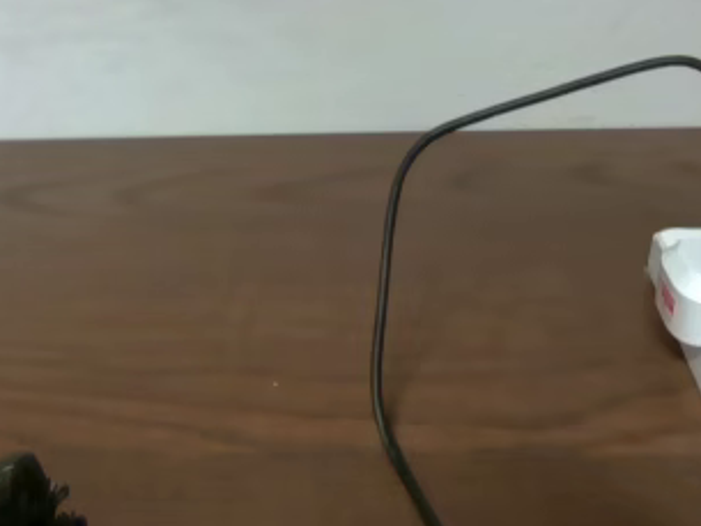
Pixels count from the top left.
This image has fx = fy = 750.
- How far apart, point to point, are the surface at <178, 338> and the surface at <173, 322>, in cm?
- Approximately 1.5cm.
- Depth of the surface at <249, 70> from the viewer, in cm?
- The camera is 60.4cm from the surface at <249, 70>.
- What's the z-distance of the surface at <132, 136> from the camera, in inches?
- Maybe 25.5in.
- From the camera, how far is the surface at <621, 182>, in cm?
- The depth is 49.8cm.
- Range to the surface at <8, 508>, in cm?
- I'd say 9.0cm.
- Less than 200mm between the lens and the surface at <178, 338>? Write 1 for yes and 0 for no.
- 0
